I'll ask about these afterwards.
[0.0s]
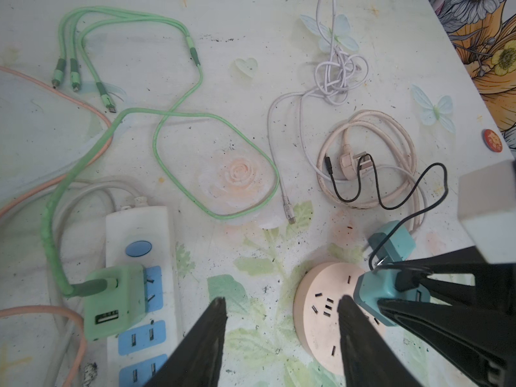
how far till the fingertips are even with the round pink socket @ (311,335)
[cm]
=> Roughly 6.9 cm
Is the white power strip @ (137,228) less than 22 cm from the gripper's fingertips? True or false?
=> True
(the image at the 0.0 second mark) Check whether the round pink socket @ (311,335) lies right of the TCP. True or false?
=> True
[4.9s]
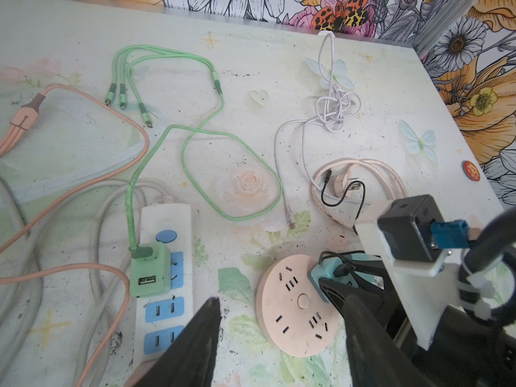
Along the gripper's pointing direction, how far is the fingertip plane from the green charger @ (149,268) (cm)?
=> Roughly 7.3 cm
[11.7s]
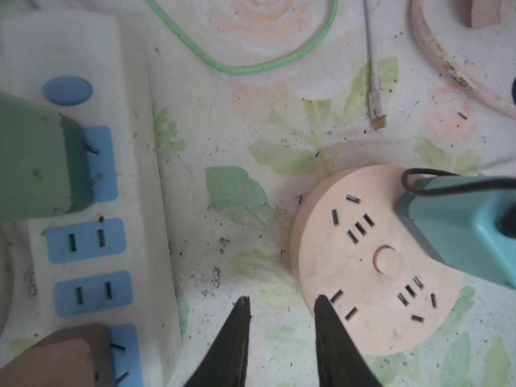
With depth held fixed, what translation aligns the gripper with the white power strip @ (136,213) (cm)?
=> Left by 7.1 cm, up by 2.9 cm
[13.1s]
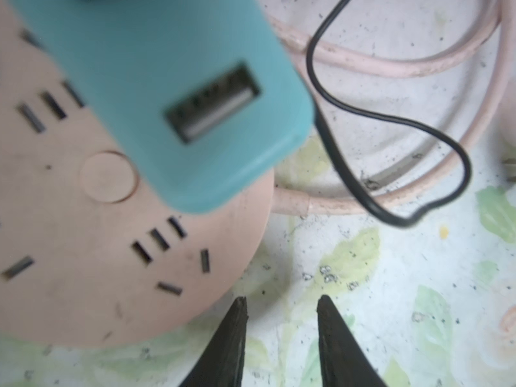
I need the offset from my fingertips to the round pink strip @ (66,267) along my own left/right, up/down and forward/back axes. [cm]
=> Left by 6.4 cm, up by 3.8 cm, back by 1.3 cm
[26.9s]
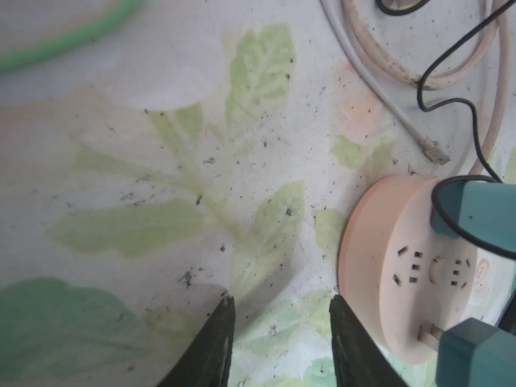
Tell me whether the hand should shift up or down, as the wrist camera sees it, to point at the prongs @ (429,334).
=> Down
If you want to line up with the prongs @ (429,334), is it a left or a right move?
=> Right
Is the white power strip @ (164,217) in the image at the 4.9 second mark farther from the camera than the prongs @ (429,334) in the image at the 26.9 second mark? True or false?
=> True
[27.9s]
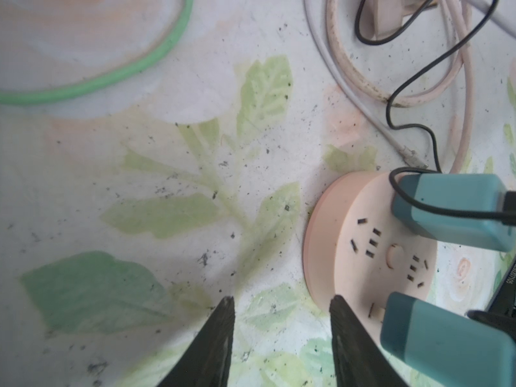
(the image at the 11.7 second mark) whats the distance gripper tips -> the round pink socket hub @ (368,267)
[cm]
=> Roughly 5.5 cm
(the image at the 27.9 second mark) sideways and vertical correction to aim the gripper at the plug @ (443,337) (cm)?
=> Right by 6.6 cm, down by 0.4 cm
